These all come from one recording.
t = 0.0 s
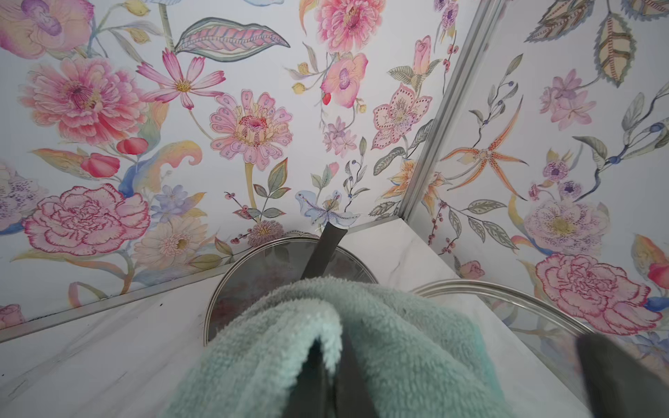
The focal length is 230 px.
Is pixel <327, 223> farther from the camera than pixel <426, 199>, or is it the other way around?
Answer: pixel <426, 199>
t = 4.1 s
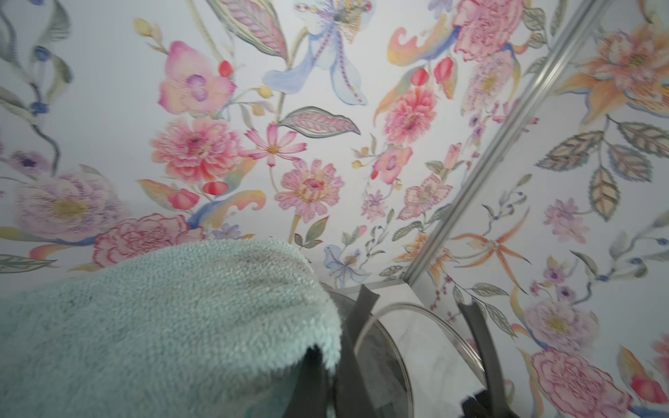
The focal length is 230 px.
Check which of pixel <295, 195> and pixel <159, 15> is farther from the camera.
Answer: pixel <295, 195>
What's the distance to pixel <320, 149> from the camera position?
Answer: roughly 448 mm
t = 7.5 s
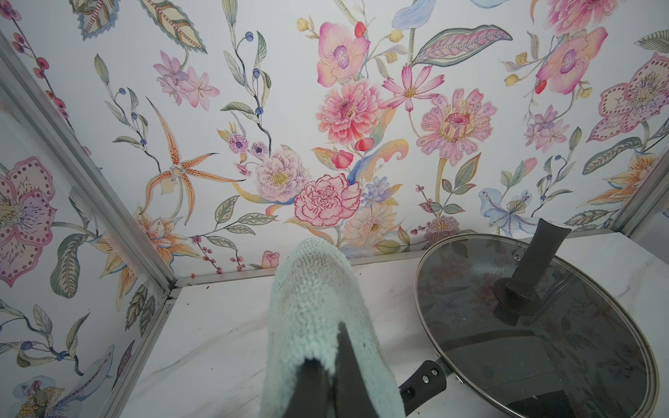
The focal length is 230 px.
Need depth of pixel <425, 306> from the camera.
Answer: roughly 397 mm
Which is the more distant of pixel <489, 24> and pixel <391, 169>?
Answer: pixel <391, 169>
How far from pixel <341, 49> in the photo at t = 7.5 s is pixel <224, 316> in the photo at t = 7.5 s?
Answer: roughly 539 mm
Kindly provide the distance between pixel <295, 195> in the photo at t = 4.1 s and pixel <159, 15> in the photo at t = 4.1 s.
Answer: roughly 312 mm
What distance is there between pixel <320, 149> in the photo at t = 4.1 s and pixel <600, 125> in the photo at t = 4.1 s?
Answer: roughly 594 mm
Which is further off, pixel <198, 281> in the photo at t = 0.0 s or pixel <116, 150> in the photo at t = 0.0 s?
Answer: pixel <198, 281> in the photo at t = 0.0 s
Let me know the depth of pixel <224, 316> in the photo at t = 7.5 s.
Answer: roughly 508 mm
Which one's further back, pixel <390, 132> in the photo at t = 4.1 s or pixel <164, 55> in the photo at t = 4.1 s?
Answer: pixel <390, 132> in the photo at t = 4.1 s
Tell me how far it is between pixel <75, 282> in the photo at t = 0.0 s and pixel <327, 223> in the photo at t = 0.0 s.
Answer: roughly 470 mm
